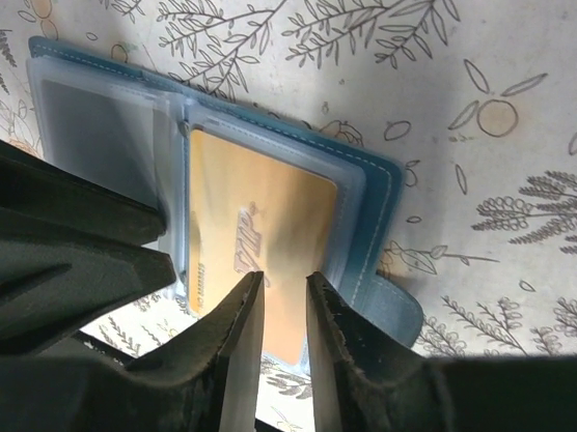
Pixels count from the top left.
> What is the distance between the camera and the spot at (107, 0), in centimeters? Leave out the unit.
15.8
> Length of the straight line joining the spot at (160, 255) and the spot at (75, 5), in centimeters? Leave out the unit.
9.9
> Give me the depth of the spot at (146, 108). Answer in centimeters. Leave out the unit.
16.2
> Depth to the spot at (240, 400), please. Answer in centimeters. Leave out the unit.
8.8
> camera to the spot at (491, 126) distance pls
Answer in centimeters. Leave out the unit.
11.2
> From the camera, how far is the spot at (160, 255), in centimeters? Leave out the unit.
15.6
> Let me know the depth of the spot at (255, 186). Answer in centimeters. Leave out the unit.
15.1
